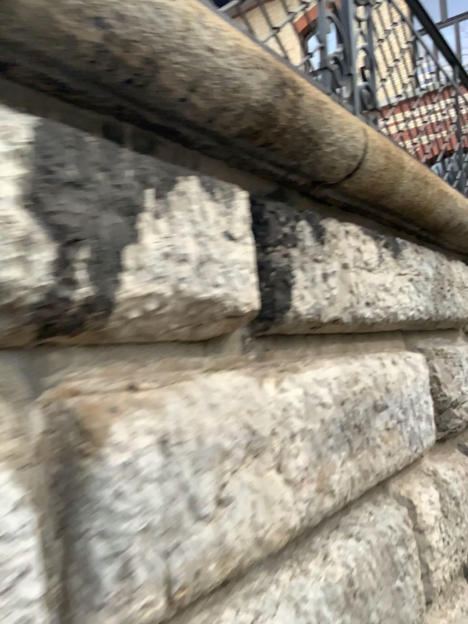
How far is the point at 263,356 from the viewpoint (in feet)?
4.03

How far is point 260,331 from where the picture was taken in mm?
1227

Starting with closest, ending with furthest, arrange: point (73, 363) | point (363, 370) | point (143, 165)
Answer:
point (73, 363), point (143, 165), point (363, 370)

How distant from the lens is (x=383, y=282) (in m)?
1.67

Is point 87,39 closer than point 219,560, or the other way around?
point 87,39

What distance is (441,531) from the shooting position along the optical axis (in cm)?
176

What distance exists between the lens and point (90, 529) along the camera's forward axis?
2.41 ft

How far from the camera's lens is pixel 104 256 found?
2.59ft

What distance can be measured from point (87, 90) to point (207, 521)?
2.43 feet

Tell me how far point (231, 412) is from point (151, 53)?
63cm

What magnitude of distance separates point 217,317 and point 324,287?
1.48 ft

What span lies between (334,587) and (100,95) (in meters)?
1.09

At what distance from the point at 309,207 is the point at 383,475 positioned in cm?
80

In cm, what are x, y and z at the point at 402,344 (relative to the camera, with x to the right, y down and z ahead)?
(63, 14, 196)

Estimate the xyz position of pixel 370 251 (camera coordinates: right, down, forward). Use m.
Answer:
(0.43, -0.17, 1.65)

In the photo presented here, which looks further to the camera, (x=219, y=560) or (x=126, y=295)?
(x=219, y=560)

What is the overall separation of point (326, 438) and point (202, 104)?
0.79m

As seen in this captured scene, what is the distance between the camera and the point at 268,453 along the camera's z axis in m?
1.05

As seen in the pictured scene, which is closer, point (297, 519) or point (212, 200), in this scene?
point (212, 200)

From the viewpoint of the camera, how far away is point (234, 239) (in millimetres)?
1068

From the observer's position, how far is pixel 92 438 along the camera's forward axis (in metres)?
0.75

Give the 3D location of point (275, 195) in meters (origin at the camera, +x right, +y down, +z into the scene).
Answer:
(0.12, -0.30, 1.42)

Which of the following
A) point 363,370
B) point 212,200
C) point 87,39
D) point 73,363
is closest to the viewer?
point 87,39
